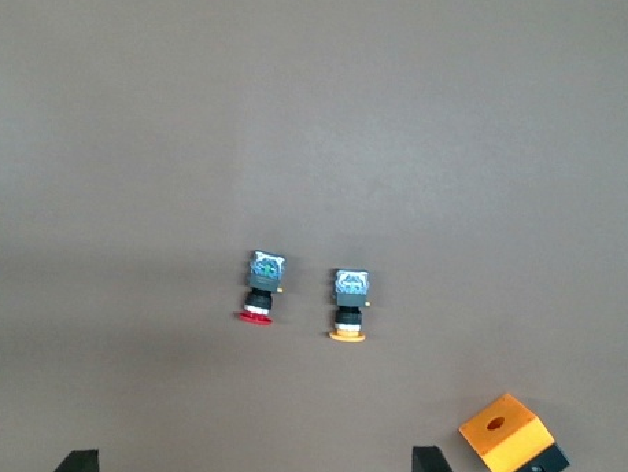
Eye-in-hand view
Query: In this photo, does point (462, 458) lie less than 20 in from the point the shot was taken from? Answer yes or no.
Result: No.
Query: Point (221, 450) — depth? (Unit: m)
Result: 0.600 m.
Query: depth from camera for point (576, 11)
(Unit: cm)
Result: 59.6 cm.
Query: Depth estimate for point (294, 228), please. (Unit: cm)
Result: 59.1 cm.
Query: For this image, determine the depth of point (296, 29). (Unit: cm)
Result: 57.8 cm.
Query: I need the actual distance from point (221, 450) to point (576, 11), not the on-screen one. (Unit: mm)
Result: 629 mm.
